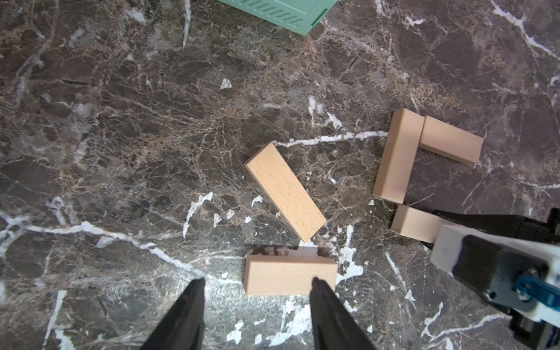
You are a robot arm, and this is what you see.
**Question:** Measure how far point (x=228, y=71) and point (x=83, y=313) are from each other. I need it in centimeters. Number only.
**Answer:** 21.8

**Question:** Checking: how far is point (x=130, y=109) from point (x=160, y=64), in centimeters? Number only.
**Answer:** 4.1

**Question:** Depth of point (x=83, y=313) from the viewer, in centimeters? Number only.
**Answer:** 16.6

